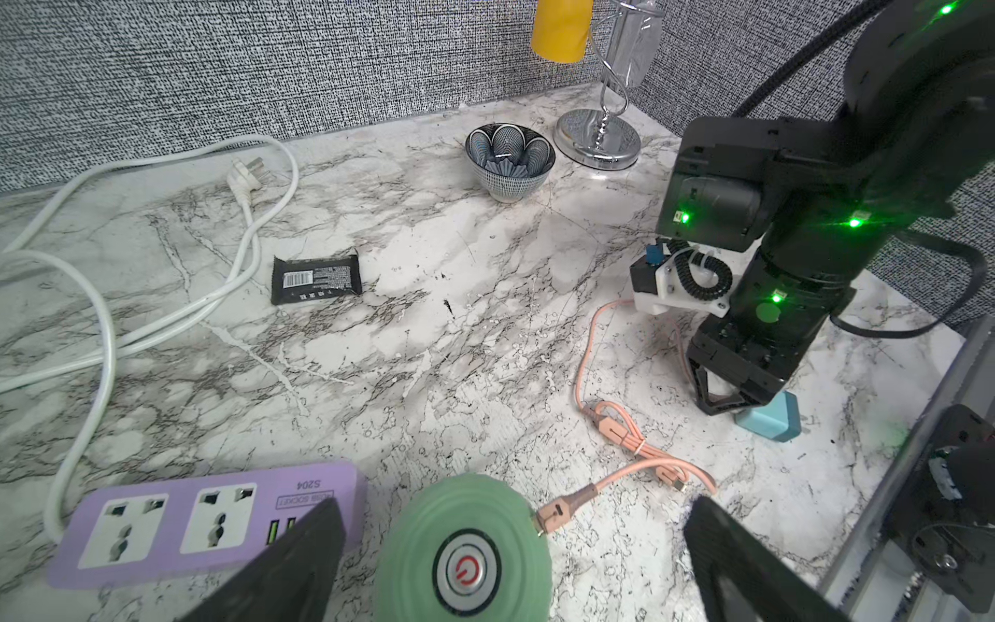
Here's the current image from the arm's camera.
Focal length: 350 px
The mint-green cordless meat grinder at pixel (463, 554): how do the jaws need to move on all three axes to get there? 1.9 centimeters left, 6.2 centimeters down, 2.6 centimeters forward.
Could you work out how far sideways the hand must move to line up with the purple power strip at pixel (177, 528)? 19.5 centimeters left.
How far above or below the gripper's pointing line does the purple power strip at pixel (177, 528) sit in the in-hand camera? 10.7 centimeters down.
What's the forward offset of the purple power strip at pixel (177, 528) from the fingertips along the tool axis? 6.7 centimeters.
